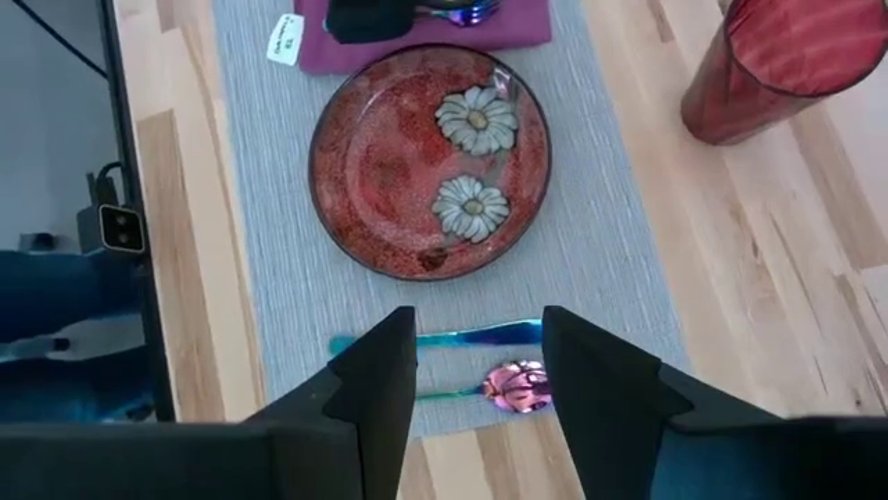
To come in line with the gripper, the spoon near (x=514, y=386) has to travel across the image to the left.
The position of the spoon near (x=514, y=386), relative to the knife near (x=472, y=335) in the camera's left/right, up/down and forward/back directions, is 33 mm to the right, 39 mm down and 18 mm back.
